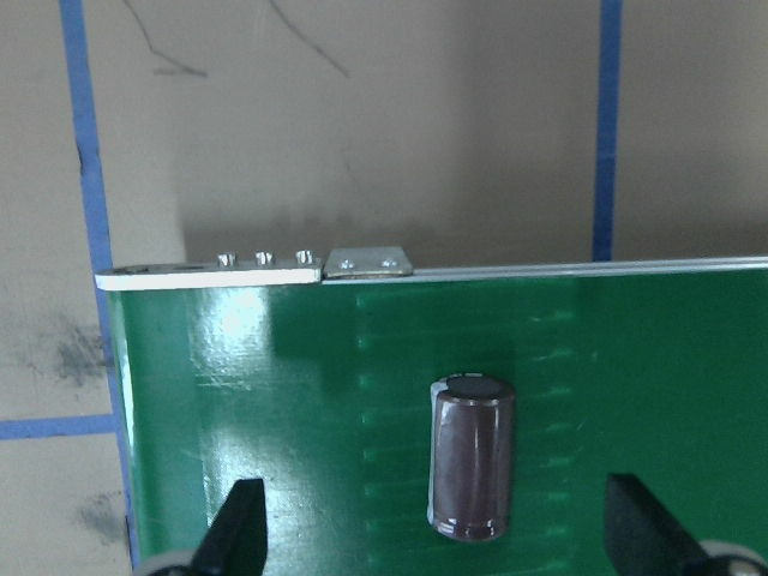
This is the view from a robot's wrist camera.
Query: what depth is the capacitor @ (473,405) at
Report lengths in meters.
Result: ~0.197 m
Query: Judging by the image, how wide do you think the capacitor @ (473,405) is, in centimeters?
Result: ~3.0 cm
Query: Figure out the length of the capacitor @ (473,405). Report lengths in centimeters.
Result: ~6.2 cm
